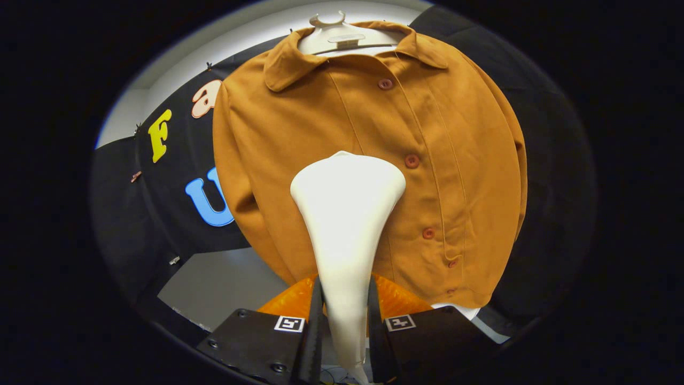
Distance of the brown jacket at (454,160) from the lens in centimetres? Around 17.6 centimeters.
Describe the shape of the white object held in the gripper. It is wide and rounded at the top and tapers to a narrower stem toward the gripper.
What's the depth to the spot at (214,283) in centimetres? Around 27.0 centimeters.
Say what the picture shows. A gripper holds a smooth white object in front of an orange-brown buttoned garment on a white hanger, with colourful letters on a dark backdrop behind.
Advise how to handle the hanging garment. Gently, without pulling it off its hanger.
